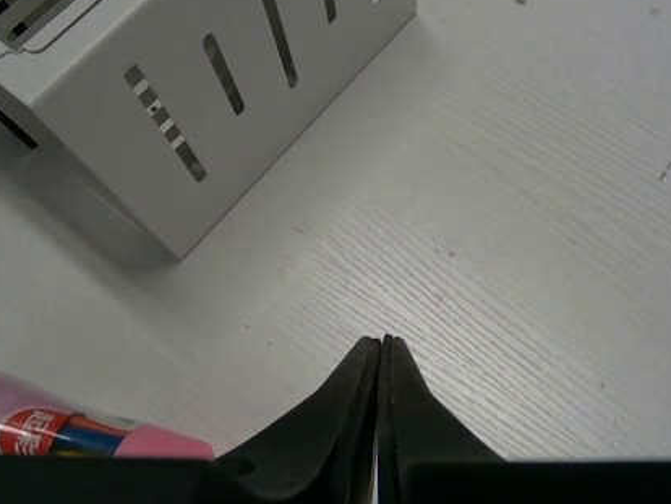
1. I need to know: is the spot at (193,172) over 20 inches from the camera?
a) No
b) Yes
a) No
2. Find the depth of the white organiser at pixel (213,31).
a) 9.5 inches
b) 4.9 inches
a) 9.5 inches
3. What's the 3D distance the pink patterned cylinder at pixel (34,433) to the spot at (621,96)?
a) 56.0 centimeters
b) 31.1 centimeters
b) 31.1 centimeters
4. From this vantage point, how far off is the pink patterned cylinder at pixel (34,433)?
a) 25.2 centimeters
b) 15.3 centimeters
a) 25.2 centimeters
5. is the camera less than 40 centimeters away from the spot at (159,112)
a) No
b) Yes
b) Yes
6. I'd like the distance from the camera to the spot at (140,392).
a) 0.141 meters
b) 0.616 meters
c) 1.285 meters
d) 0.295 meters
d) 0.295 meters
